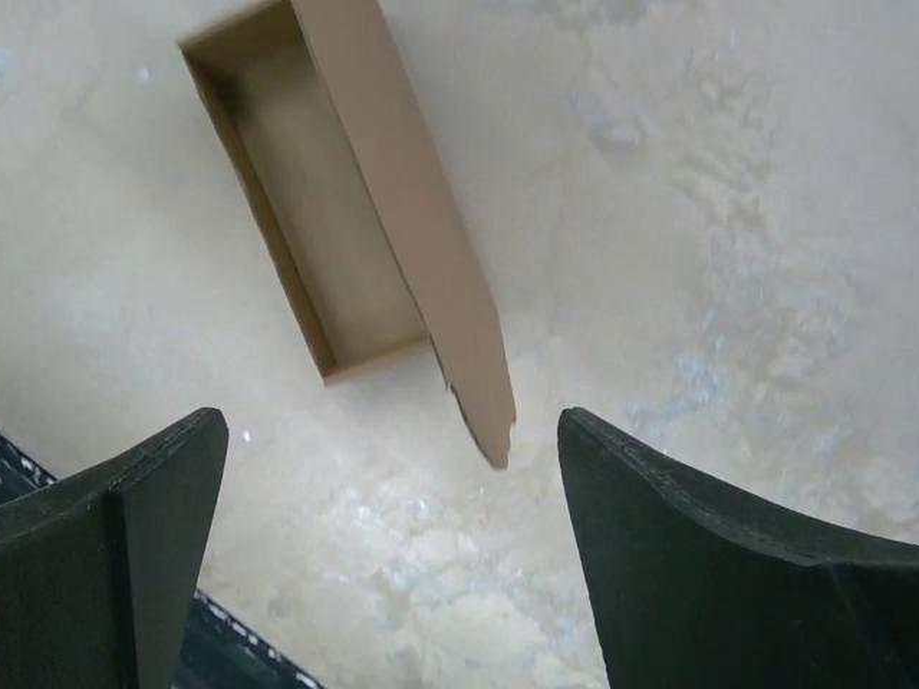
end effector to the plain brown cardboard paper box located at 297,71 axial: 25 cm
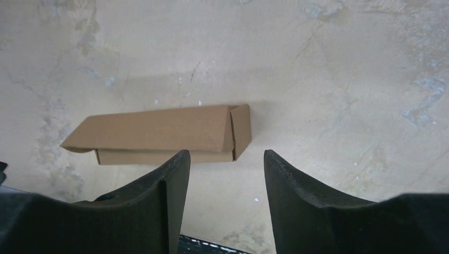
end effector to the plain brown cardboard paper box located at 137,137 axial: 6 cm
